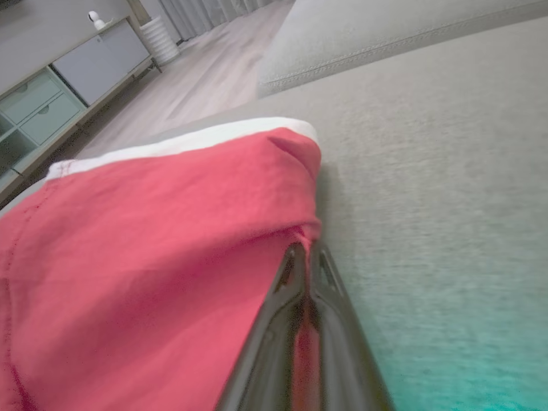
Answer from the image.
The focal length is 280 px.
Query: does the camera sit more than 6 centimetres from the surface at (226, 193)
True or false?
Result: true
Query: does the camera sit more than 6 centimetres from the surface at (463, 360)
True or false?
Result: true
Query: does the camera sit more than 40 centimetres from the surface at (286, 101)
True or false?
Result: false
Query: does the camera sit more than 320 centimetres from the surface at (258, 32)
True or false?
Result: false
